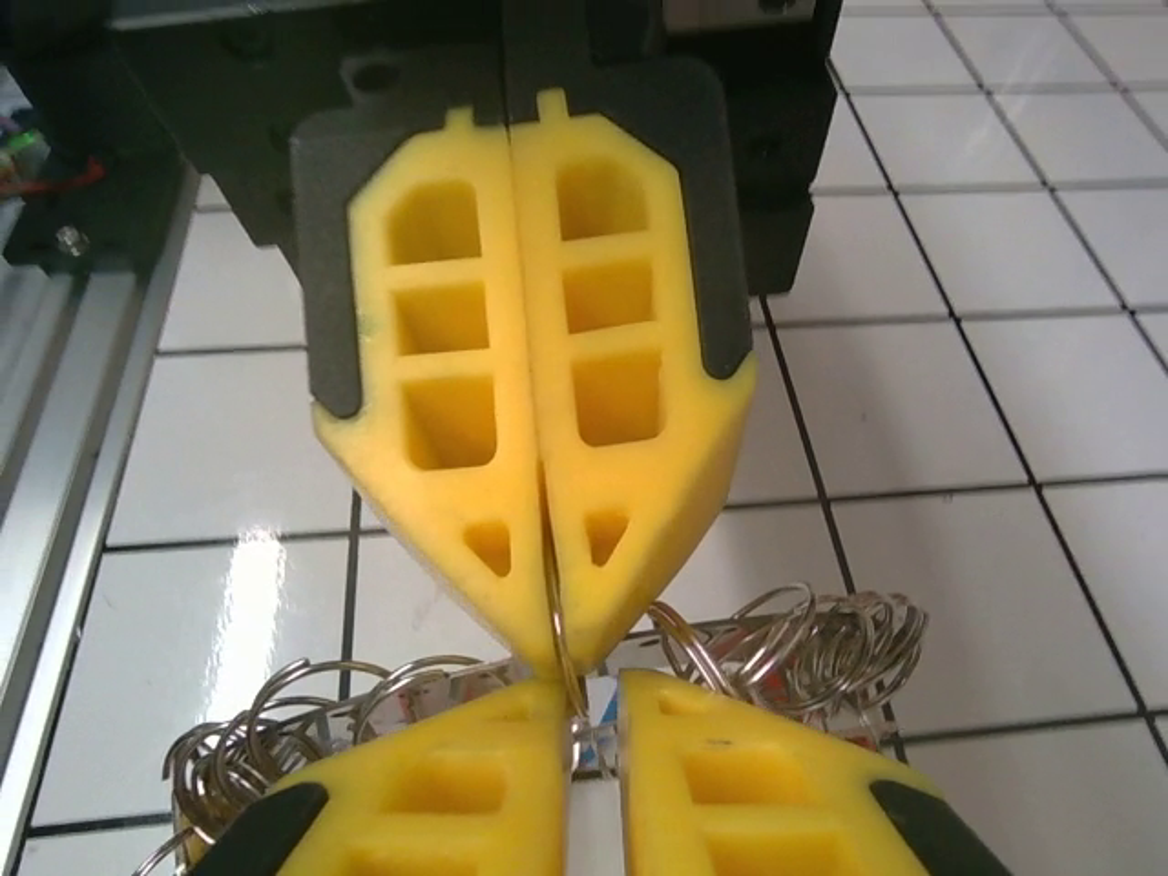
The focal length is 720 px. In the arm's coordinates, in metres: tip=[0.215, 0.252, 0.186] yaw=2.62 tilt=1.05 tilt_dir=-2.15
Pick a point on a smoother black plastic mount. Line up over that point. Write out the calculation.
Smoother black plastic mount: pixel (935, 831)
Spot straight below the gripper: (549, 840)
Gap right in the picture ~ 0.024 m
Gap up in the picture ~ -0.017 m
Picture right, in the arm's axes = (cos(yaw), sin(yaw)) = (cos(2.62), sin(2.62)) = (-0.867, 0.498)
Picture up, in the arm's axes = (-sin(yaw), cos(yaw)) = (-0.498, -0.867)
Move = gap right * picture right + gap up * picture up = 0.024 * (-0.867, 0.498) + (-0.017) * (-0.498, -0.867) = (-0.012, 0.027) m
New position = tip + move = (0.215, 0.252) + (-0.012, 0.027) = (0.203, 0.279) m
Distance to move = sqrt((-0.012)**2 + 0.027**2) = 0.030 m
Already lined up (within 0.02 m)? 0.030 >= 0.02, so no
